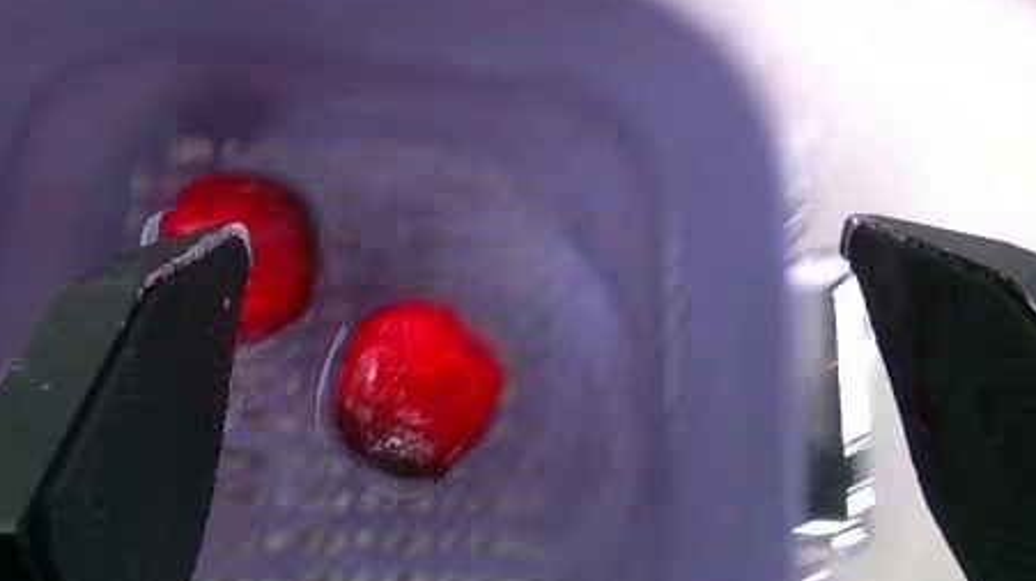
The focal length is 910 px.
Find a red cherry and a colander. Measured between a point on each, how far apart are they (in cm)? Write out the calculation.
Red cherry: pixel (421, 380), depth ~ 17.3 cm
Colander: pixel (508, 138), depth ~ 18.4 cm
Gap across the image ~ 5.0 cm
Depth gap = 18.4 - 17.3 = 1.1 cm
Straight-line distance = sqrt(gap across the image**2 + depth gap**2) = sqrt(5.0**2 + 1.1**2) = 5.1 cm
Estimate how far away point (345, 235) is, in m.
0.187
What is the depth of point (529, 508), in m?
0.181
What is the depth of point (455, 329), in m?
0.182
